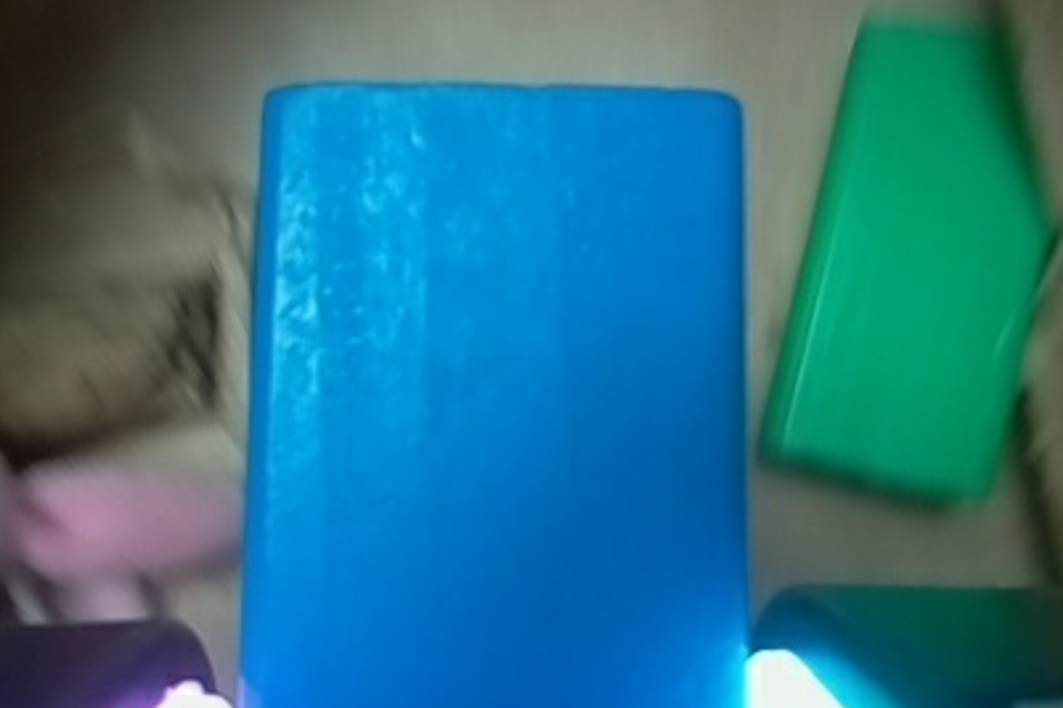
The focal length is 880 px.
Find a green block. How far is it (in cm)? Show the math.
Position in the image: (910, 263)
Edges: (871, 489), (981, 24)
Size in pixels = sqrt((981 - 871)**2 + (489 - 24)**2) = 478 px
Real size ~ 6.3 cm
Depth = focal length * real size / size in pixels = 880 * 6.3 / 478 = 11.6 cm
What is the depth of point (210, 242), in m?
0.14
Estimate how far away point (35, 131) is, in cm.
13.9
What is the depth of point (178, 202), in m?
0.14
